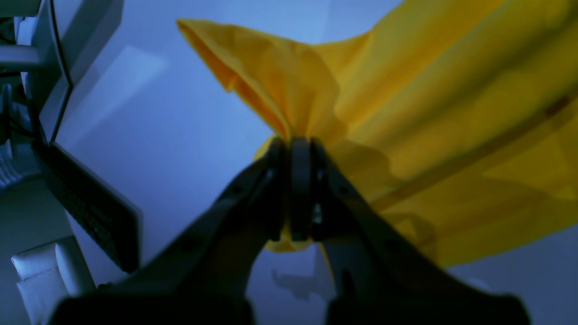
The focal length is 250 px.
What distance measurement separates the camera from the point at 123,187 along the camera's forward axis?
0.420 m

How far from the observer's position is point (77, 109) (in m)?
0.472

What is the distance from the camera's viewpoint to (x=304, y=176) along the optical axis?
0.098m

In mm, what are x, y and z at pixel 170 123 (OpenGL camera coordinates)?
(-152, 51, -302)

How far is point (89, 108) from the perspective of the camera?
0.438m

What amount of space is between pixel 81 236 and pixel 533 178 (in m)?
0.815

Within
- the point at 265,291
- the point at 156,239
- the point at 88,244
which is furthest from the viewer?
the point at 88,244

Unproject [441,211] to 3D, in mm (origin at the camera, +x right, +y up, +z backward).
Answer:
(85, -27, -141)

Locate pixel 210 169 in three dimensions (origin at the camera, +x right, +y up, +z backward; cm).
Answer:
(-9.3, -0.5, -27.4)

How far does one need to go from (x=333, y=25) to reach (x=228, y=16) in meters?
0.104

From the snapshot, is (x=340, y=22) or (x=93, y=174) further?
(x=93, y=174)

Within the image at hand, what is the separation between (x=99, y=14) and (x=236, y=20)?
294mm

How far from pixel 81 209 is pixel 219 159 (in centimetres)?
38.0

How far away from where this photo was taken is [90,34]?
1.267 ft

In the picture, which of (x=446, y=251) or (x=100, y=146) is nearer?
(x=446, y=251)

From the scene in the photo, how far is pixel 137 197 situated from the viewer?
1.310 ft

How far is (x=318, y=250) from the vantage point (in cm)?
20.8

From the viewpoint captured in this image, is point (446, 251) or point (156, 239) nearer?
point (446, 251)

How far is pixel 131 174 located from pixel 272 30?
0.339 m

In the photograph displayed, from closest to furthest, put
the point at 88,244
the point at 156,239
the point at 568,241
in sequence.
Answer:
the point at 568,241, the point at 156,239, the point at 88,244

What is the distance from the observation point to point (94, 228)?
444mm

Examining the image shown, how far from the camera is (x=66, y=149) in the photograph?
549mm

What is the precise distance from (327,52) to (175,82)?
205 millimetres
